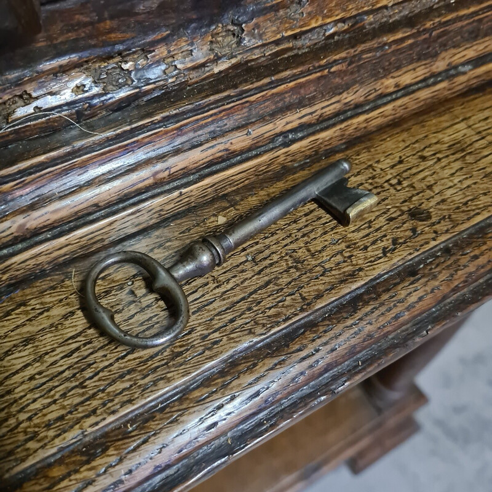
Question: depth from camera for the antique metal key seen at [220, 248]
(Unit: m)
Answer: 0.332 m.

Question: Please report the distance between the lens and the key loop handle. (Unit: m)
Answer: 0.321 m from the camera.

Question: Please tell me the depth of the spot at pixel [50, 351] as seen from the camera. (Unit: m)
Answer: 0.313 m from the camera.

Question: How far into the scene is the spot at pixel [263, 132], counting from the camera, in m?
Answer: Maybe 0.347 m.

